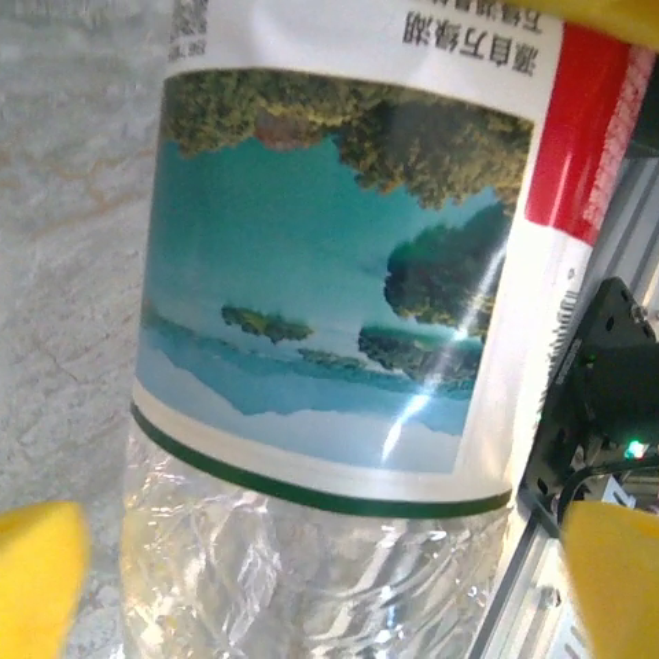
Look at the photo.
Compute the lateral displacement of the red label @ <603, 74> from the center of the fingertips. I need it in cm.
Right 3.2 cm
